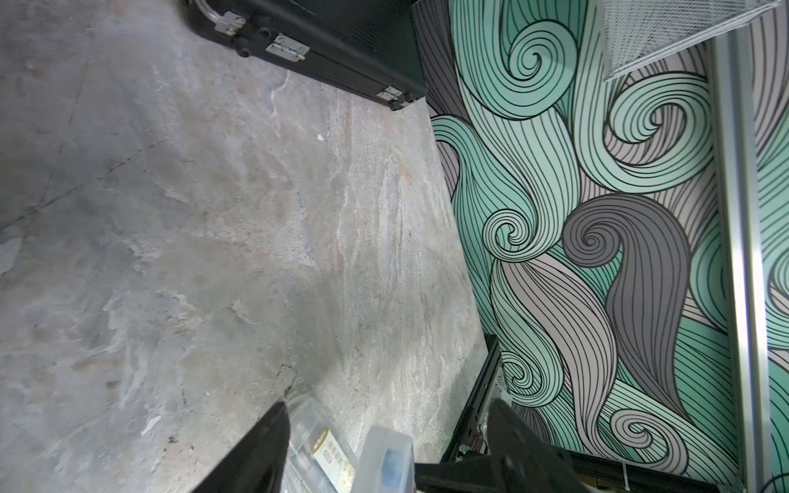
> Could you tell me the side and height adjustment to line the gripper up with the black hard case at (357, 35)?
(A) left 3 cm, up 15 cm
(B) right 3 cm, up 15 cm
(C) left 3 cm, down 15 cm
(D) right 3 cm, down 15 cm
(A) left 3 cm, up 15 cm
> Does the TCP fall short of the black hard case after 10 cm along its heading?
(A) Yes
(B) No
(A) Yes
